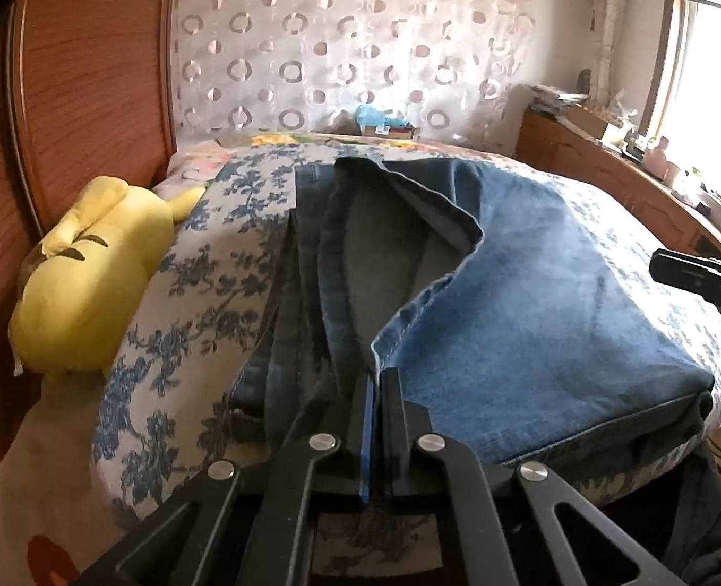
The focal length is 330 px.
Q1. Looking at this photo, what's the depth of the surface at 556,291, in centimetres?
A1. Roughly 19.3 centimetres from the viewpoint.

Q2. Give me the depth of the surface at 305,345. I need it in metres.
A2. Around 0.152 metres.

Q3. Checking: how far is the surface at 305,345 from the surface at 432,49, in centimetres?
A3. About 208.8 centimetres.

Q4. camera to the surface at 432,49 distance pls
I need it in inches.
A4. It's roughly 60.7 inches from the lens.

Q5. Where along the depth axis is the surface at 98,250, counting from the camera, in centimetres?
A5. 33.2 centimetres or so.

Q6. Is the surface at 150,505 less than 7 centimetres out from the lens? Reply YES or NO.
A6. NO

